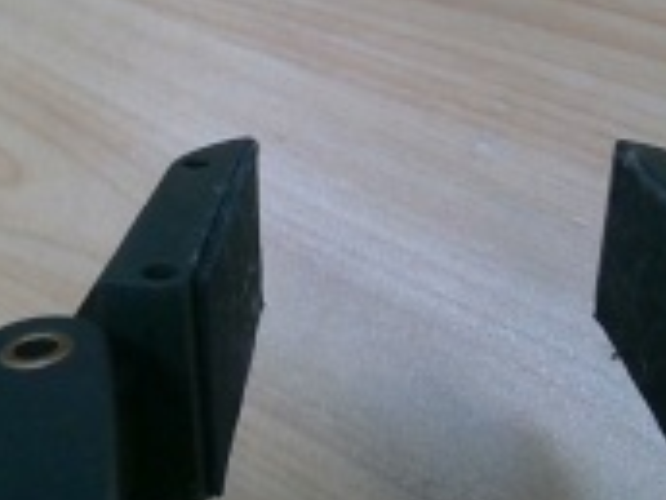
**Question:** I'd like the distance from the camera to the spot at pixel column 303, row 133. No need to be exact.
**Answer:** About 6 inches

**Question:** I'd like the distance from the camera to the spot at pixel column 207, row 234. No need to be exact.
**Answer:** About 3 inches

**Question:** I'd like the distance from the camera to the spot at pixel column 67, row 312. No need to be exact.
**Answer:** About 6 inches

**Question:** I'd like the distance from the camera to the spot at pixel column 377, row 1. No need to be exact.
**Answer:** About 7 inches

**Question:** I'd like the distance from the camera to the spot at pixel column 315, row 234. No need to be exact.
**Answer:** About 6 inches

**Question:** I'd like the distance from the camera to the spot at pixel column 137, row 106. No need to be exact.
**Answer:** About 6 inches

